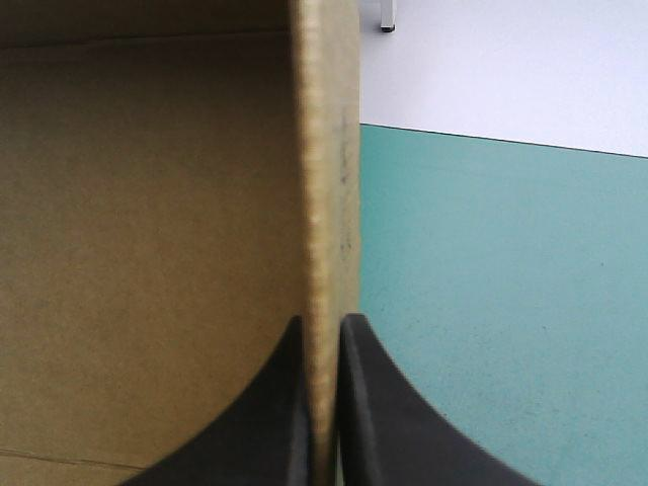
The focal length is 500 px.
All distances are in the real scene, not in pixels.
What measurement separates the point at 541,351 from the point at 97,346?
364 mm

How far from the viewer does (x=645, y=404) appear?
15.58 inches

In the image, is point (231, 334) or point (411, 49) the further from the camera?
point (411, 49)

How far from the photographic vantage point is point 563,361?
424mm

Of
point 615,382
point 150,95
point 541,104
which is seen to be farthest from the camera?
point 541,104

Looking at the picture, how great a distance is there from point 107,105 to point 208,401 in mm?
122

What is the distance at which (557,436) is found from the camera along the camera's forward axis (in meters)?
0.40

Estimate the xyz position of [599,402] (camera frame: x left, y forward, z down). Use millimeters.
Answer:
(-221, 403, 146)

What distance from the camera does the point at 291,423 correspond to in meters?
0.07

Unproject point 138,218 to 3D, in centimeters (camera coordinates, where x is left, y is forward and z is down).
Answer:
(7.1, 19.4, -0.1)

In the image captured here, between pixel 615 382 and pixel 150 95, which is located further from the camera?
pixel 615 382

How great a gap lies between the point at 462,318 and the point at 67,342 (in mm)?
344

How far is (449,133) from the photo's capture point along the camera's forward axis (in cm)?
57.6

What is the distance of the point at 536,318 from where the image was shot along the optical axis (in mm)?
447

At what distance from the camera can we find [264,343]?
19.7 centimetres

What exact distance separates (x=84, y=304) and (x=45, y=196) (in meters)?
0.04

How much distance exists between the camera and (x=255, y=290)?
19.3cm

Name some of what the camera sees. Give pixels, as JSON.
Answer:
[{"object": "cover", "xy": [322, 182]}]
